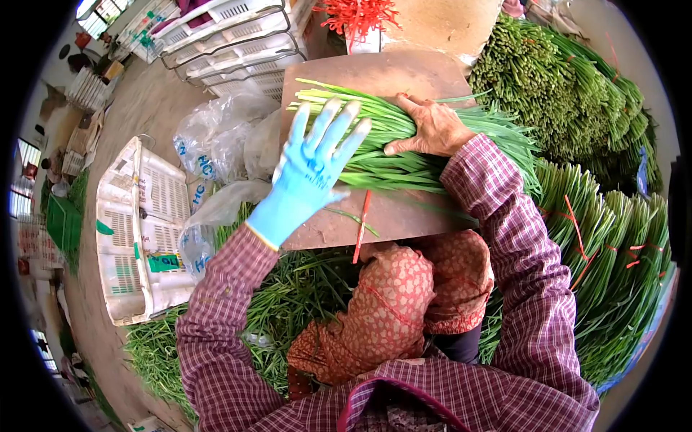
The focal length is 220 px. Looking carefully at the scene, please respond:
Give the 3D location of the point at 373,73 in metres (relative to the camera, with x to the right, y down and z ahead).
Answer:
(0.055, -0.305, 0.419)

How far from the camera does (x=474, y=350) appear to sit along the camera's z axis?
1.143ft

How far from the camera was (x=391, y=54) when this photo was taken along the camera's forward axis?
1.400 ft

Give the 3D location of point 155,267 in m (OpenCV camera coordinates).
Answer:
(-0.617, 0.181, 0.485)

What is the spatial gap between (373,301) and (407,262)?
0.080 m

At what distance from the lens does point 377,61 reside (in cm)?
42.3

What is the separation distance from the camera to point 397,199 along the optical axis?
0.363 metres

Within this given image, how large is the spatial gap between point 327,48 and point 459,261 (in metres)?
1.060

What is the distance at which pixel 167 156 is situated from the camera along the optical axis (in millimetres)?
908

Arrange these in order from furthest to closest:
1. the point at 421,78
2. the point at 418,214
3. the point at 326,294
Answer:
the point at 326,294 → the point at 421,78 → the point at 418,214

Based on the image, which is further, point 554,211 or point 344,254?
point 344,254

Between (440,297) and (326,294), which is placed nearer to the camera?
(440,297)

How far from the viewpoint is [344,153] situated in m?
0.256

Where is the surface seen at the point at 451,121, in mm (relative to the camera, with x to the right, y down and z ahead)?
(143, -124, 263)

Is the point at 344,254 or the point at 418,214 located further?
the point at 344,254

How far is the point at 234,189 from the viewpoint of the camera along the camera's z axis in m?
0.585

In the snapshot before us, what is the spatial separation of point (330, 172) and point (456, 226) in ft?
0.787

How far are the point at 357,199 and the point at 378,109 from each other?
0.150m

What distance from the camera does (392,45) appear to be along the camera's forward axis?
0.456 metres

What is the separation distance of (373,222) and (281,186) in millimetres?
162

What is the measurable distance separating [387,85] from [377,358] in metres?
0.524

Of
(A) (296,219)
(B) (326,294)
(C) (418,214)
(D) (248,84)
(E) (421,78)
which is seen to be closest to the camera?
(A) (296,219)

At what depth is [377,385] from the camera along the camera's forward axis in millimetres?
220
